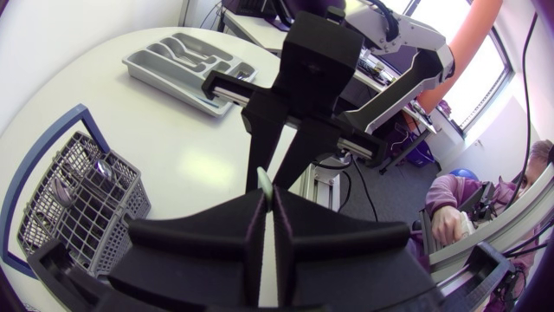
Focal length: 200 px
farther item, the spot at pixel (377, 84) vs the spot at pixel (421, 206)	The spot at pixel (421, 206).
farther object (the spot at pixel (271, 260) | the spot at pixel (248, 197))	The spot at pixel (271, 260).
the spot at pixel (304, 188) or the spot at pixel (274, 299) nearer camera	The spot at pixel (274, 299).
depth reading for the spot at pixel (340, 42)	9.0cm.
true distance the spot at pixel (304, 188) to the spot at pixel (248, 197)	35.2cm.
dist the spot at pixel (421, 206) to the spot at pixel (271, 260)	231.5cm.
